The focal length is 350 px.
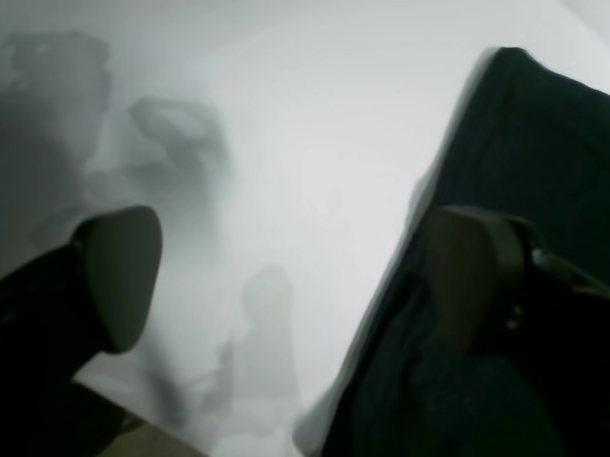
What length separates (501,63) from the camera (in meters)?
0.249

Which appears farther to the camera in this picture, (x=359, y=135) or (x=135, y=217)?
(x=359, y=135)

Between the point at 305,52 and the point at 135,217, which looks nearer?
the point at 135,217

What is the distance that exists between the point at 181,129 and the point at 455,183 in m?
0.201

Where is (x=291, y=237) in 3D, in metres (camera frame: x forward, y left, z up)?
(0.237, 0.009, -0.006)

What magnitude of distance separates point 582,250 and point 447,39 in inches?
6.92

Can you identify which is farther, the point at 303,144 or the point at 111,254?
the point at 303,144

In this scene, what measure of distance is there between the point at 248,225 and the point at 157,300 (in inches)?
3.20

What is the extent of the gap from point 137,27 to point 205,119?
10.6 centimetres

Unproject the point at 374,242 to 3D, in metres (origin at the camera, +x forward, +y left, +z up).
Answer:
(0.232, -0.047, -0.010)

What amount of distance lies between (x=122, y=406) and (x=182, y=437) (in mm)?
45

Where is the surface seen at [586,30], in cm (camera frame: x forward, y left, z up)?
(24.9, -20.2, 14.2)

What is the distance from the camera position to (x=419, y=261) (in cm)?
22.7

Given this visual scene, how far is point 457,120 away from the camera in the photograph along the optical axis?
0.798 ft

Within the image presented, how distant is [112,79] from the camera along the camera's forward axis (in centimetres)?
27.3

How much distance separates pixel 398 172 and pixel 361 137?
3.7 centimetres

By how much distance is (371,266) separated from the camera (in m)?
0.230

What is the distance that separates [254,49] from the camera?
26.7 cm

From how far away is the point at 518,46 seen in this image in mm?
251

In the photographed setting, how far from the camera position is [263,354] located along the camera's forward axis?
0.223 m

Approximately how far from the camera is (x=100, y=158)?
260mm
